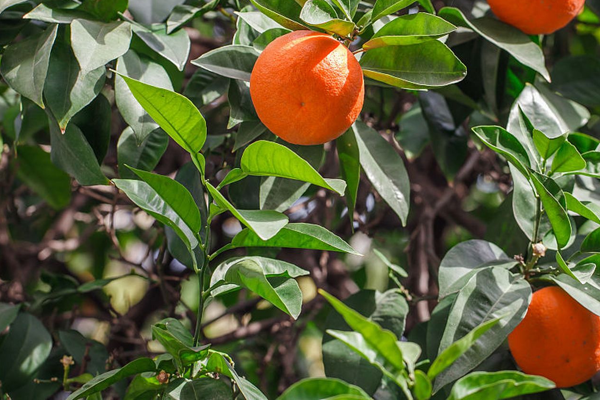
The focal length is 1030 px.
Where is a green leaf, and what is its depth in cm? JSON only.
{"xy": [296, 238], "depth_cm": 63.7}
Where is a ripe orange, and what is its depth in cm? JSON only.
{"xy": [307, 88], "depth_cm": 61.7}
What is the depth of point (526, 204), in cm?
71.0
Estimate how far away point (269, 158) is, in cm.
61.2
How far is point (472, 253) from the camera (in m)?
0.70
